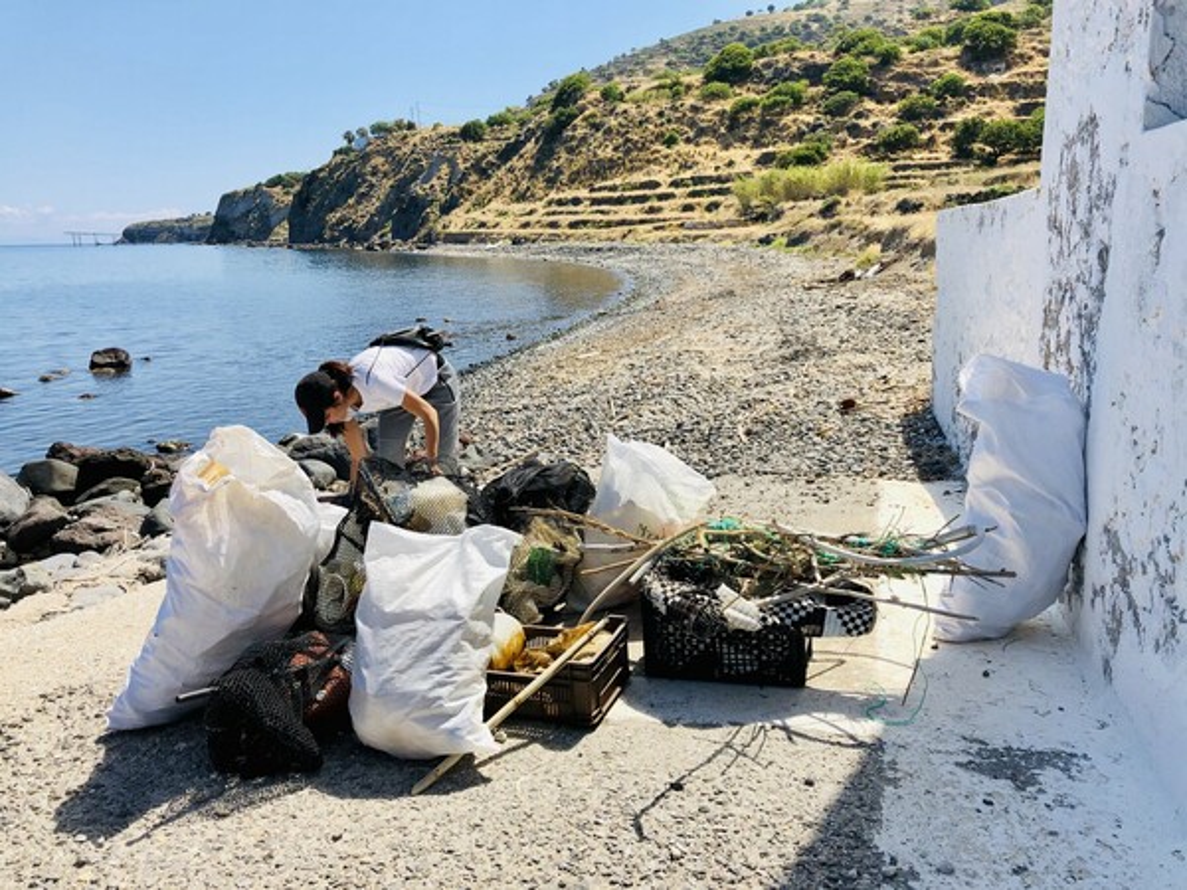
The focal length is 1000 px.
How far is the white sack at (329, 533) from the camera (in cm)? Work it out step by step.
Edge pixels: (322, 501), (318, 563)
Real size ≈ 29.5 cm
Size in pixels = √((322 - 318)² + (563 - 501)²) = 62 px
Depth = focal length · real size / size in pixels = 1000 · 29.5 / 62 = 475.8 cm
